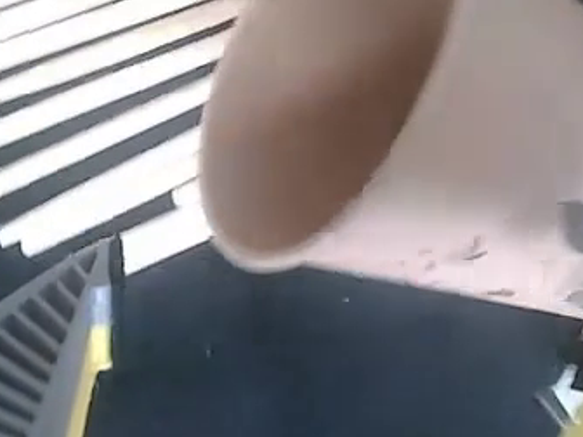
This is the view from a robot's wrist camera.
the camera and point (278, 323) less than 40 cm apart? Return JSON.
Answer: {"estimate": true}
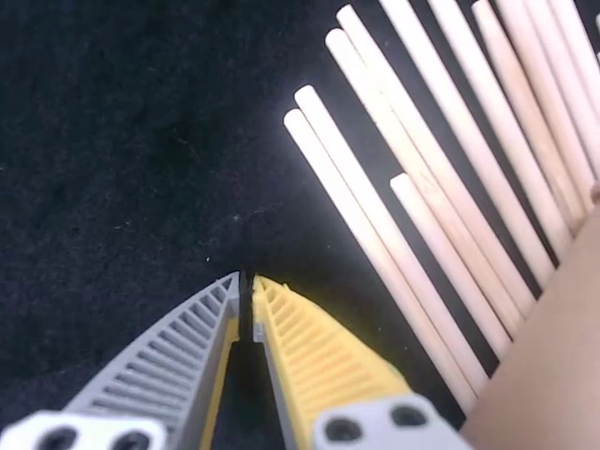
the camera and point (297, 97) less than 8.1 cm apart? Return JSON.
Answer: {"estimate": false}
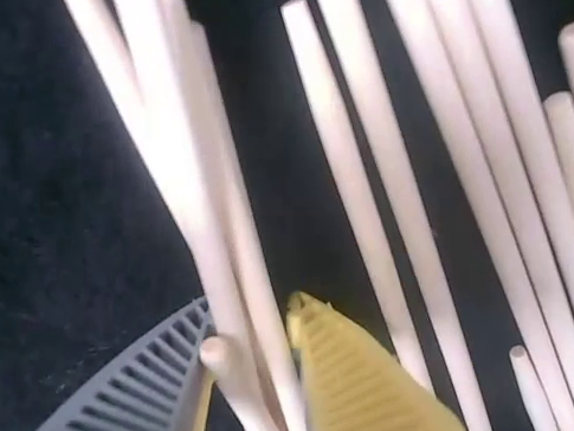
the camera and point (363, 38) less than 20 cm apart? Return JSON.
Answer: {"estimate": true}
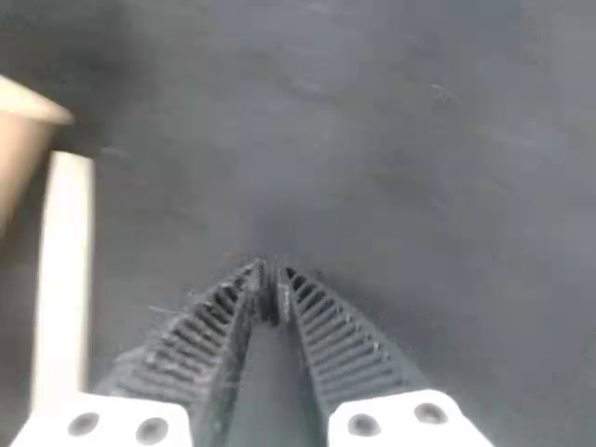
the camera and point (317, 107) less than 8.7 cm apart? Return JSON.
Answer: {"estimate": false}
